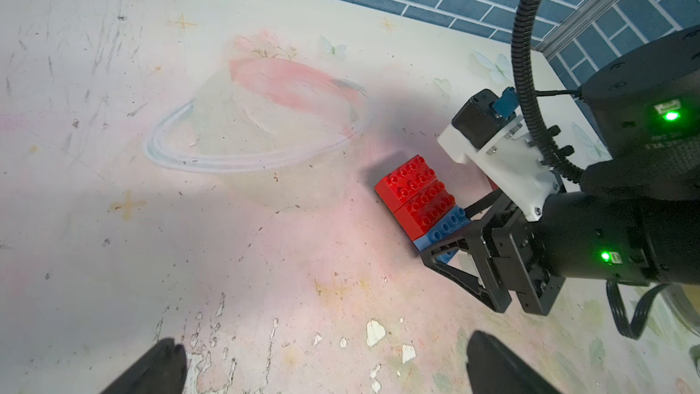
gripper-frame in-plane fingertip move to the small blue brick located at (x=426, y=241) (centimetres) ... right: 9.6 and down: 10.0
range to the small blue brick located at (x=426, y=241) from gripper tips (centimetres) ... 21.7
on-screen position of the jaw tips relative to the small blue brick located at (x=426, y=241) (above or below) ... below
